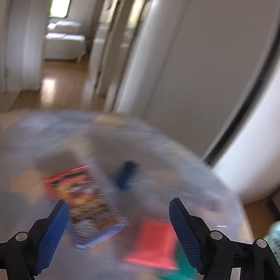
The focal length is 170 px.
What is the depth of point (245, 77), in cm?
35.9
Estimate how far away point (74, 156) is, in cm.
25.1
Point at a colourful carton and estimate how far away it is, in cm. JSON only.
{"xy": [89, 205], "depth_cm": 18.7}
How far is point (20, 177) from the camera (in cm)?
20.2
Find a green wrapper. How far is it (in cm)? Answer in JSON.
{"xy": [177, 275], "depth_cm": 14.8}
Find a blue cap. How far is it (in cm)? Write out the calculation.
Pixel: (126, 174)
Endpoints: (117, 188), (132, 161)
Size in the image = sqrt((132 - 117)^2 + (188 - 161)^2) = 31 px
Physical size ≈ 4.2 cm
Distance from the camera = focal length * physical size / size in the image = 170 * 4.2 / 31 = 23.0 cm
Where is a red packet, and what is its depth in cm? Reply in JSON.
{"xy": [151, 248], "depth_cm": 16.4}
